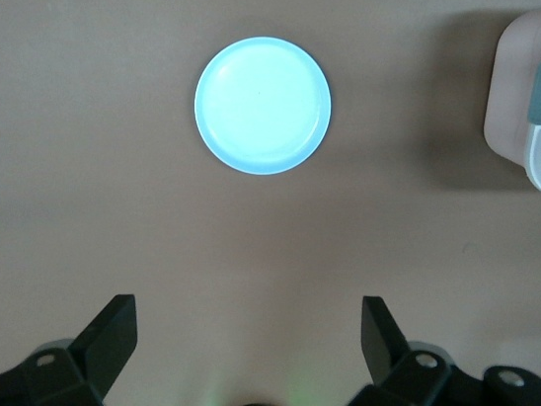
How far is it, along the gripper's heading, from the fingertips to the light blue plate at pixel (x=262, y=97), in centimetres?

38.0cm.

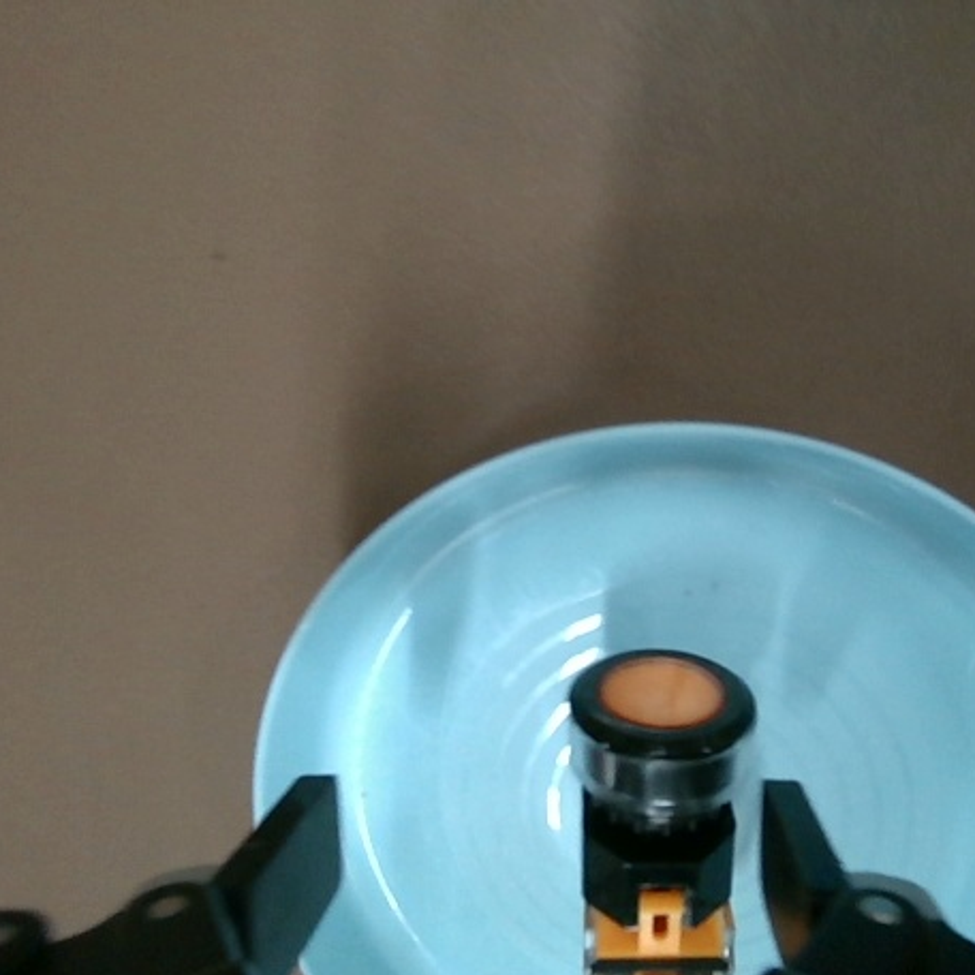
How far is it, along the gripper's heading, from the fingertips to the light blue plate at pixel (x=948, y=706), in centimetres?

1.1cm.

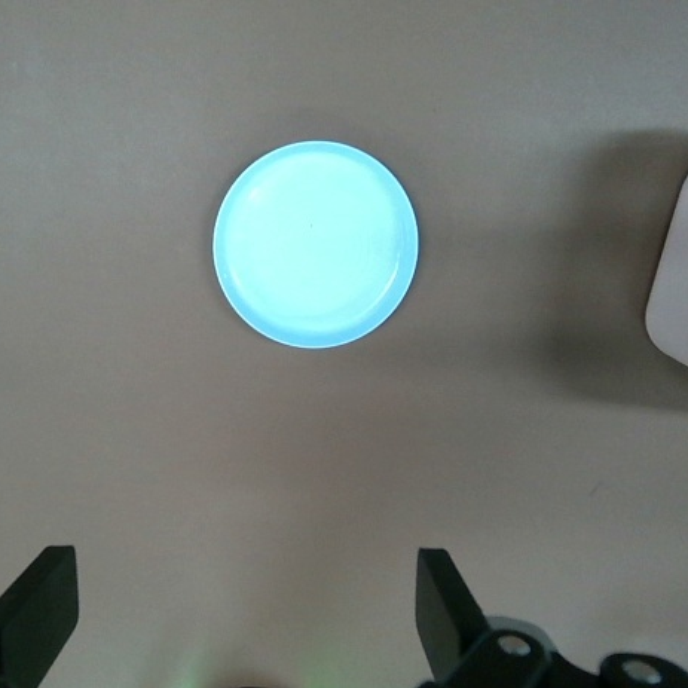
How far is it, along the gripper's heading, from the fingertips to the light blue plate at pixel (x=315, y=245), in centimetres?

38.5cm.

